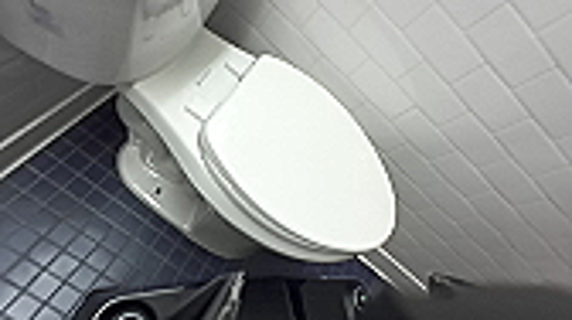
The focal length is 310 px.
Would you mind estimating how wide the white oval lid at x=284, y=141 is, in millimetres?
395 millimetres
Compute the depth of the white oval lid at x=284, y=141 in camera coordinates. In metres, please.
0.561 metres
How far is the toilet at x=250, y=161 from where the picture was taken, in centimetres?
50.2 centimetres
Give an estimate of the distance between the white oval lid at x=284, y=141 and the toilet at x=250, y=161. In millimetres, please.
90 millimetres
